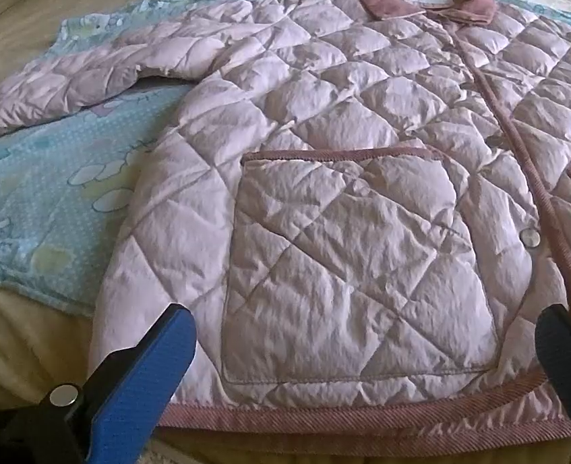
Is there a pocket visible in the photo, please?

Yes, there is a pocket visible.

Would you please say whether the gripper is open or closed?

The gripper is open.

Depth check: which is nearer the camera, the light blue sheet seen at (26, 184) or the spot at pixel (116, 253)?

I'd say the spot at pixel (116, 253).

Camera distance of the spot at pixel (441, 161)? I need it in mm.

That's 283 millimetres.

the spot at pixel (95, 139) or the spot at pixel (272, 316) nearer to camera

Looks like the spot at pixel (272, 316).

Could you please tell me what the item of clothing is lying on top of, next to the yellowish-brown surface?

A light blue patterned cloth

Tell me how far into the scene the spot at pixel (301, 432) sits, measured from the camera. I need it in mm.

I'd estimate 203 millimetres.

